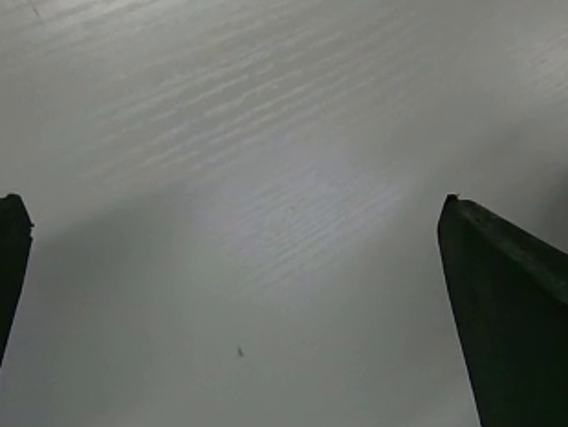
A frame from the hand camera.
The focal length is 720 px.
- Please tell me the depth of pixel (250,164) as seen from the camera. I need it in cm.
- 23.7 cm, roughly.
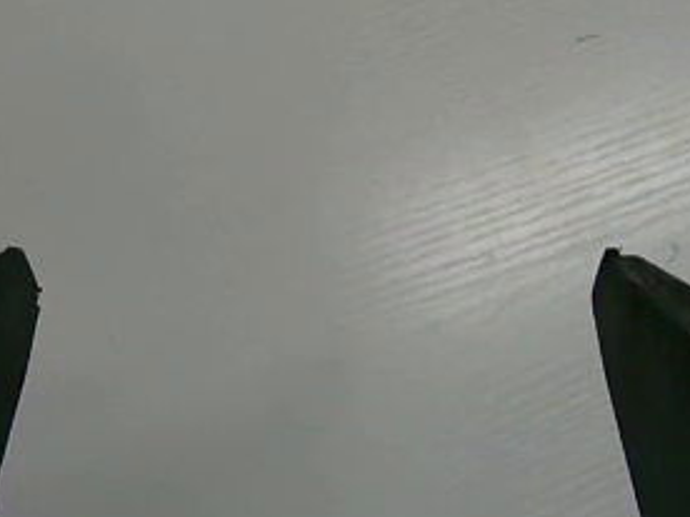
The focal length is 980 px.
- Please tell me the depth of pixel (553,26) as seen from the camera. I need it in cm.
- 36.9 cm, roughly.
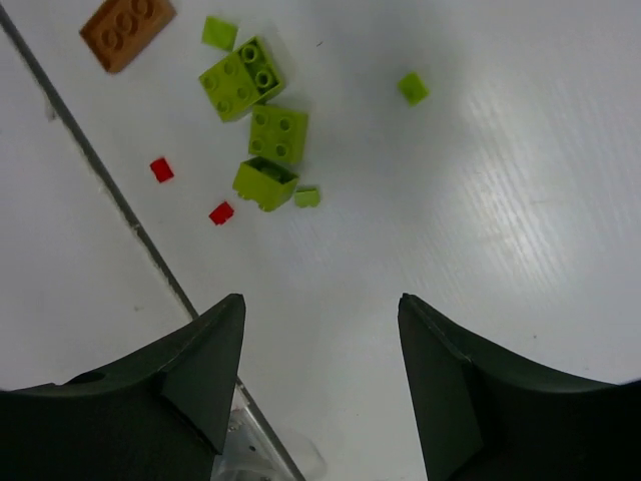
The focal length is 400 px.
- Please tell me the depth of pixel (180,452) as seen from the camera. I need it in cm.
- 8.3 cm, roughly.
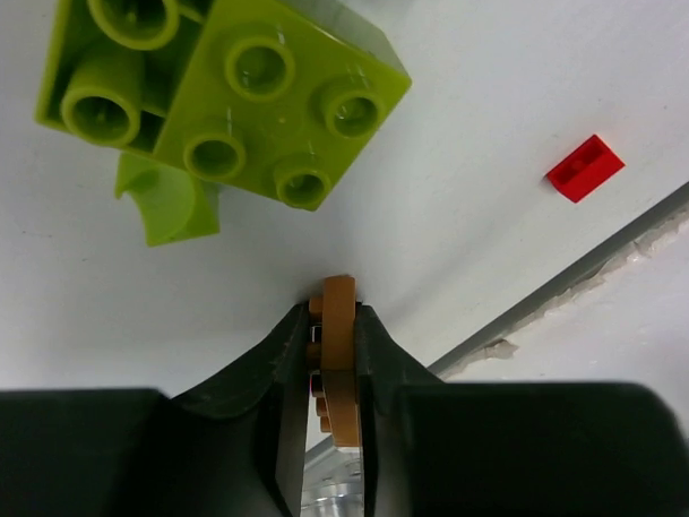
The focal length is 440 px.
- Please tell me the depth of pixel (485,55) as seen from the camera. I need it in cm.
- 9.0 cm, roughly.
